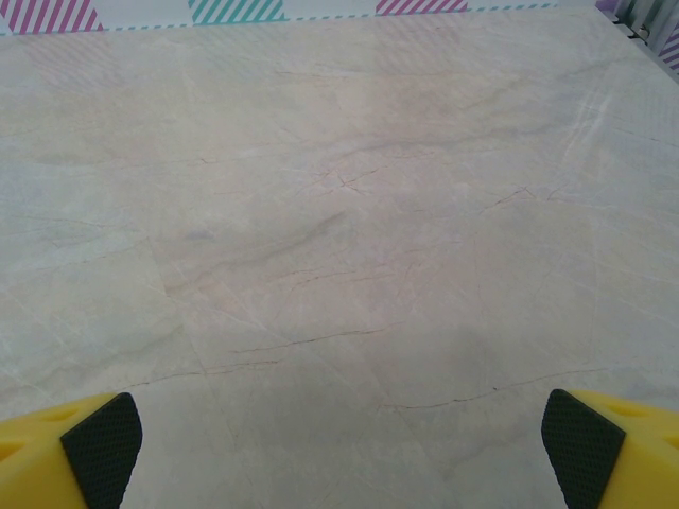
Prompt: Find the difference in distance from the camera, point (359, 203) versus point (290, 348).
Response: approx. 5.2 centimetres

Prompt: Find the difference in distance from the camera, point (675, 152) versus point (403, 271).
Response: approx. 4.8 centimetres

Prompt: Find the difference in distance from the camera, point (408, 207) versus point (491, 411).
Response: approx. 6.8 centimetres

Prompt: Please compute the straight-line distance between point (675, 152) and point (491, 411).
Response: approx. 20.7 centimetres

